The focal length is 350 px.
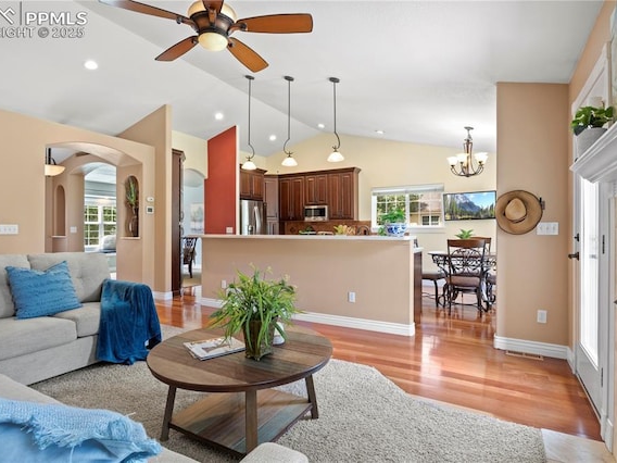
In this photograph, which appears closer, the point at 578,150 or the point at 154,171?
the point at 578,150

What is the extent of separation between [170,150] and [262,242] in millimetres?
2362

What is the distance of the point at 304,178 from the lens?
8.21 m

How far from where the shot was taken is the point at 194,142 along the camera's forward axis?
7.01m

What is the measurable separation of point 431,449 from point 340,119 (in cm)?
524

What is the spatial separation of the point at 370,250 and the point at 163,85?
12.4 ft

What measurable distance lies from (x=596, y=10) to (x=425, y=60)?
1174 mm

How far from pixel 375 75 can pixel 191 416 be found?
11.2 feet

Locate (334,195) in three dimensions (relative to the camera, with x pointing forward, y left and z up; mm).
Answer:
(7918, -561, 809)

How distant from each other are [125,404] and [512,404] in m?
2.52

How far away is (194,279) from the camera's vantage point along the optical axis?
8.09 m

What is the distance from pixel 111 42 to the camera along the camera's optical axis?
4.00 metres

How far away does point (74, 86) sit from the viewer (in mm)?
4429

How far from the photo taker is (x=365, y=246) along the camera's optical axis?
4.13 metres

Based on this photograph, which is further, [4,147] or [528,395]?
[4,147]

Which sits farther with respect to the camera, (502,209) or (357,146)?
(357,146)

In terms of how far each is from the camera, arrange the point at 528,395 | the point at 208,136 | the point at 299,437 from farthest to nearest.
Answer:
the point at 208,136, the point at 528,395, the point at 299,437

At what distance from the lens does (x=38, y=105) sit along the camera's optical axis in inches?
177

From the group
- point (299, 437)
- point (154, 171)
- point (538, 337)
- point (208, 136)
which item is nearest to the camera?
point (299, 437)

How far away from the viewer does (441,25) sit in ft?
8.18

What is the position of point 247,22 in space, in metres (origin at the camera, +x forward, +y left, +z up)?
(2.36, 0.41, 1.40)

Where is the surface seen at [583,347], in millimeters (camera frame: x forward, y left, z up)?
(2688, -2037, -857)

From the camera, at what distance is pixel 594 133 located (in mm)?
1873
